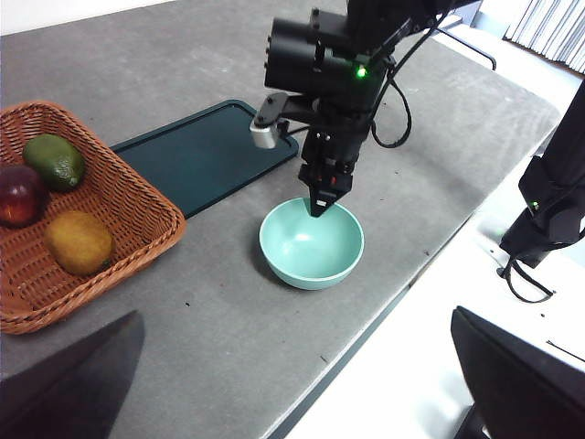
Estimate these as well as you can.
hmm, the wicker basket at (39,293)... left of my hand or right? Left
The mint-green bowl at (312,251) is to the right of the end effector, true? Yep
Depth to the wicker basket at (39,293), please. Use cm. Approximately 42.5 cm
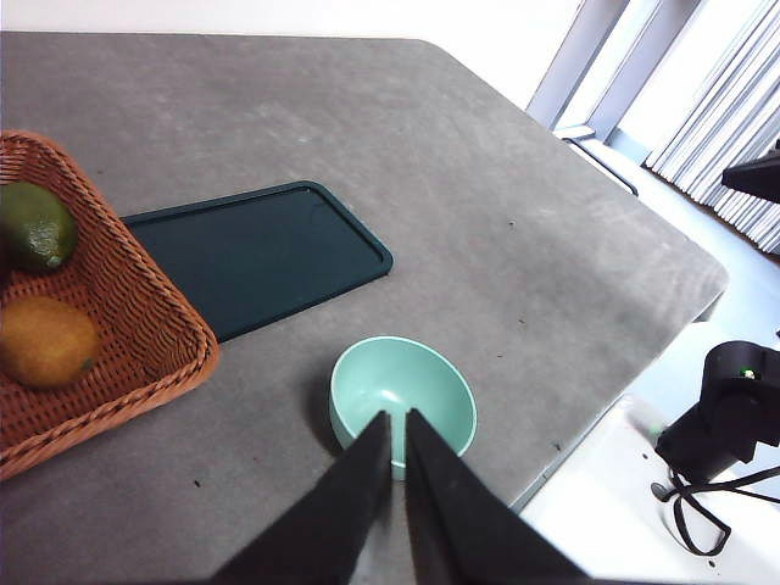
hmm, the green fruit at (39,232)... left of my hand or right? Left
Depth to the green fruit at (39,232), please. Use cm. Approximately 41.1 cm
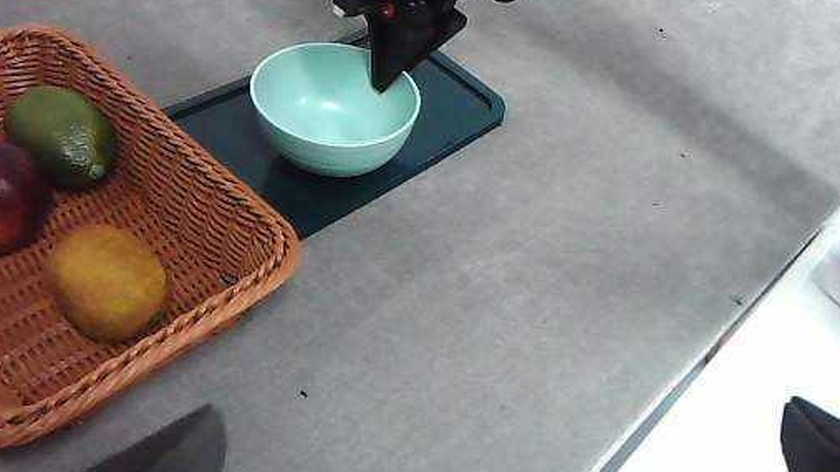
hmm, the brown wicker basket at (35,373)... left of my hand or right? Left
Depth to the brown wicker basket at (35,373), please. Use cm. Approximately 42.4 cm
